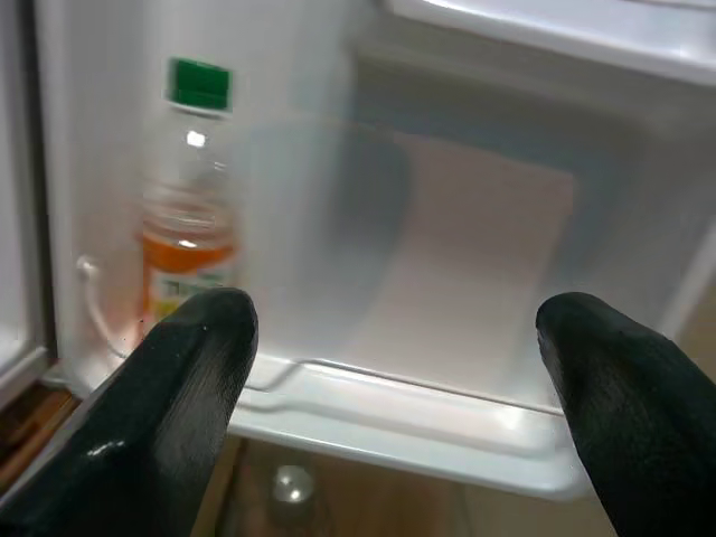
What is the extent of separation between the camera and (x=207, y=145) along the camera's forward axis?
22.9 cm

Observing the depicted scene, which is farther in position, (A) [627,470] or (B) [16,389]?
(B) [16,389]

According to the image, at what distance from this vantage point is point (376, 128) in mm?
249

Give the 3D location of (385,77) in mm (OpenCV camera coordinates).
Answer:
(12, -101, 238)

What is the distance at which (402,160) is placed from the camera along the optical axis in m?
0.26

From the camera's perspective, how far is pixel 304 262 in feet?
0.93

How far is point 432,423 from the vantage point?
28.7 centimetres

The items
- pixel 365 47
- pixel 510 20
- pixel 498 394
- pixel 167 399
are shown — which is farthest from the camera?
pixel 498 394

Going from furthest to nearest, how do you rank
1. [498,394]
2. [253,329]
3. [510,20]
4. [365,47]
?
[498,394], [365,47], [510,20], [253,329]

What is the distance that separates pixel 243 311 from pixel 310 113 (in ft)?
0.60

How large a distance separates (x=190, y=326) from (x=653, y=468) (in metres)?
0.07

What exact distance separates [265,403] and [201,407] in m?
0.22

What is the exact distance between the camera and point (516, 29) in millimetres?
178

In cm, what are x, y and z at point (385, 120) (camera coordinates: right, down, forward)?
(1.2, -8.1, 24.7)

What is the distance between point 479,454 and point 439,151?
18.2cm

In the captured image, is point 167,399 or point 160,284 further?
point 160,284

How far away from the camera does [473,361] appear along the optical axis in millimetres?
305

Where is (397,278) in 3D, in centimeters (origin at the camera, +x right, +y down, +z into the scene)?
(2.2, 0.6, 28.6)

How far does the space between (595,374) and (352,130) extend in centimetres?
20.1

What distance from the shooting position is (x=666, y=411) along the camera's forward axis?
6.4 cm

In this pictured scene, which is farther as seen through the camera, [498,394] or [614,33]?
[498,394]

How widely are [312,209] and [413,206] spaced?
59 millimetres

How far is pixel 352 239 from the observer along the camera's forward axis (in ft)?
0.91
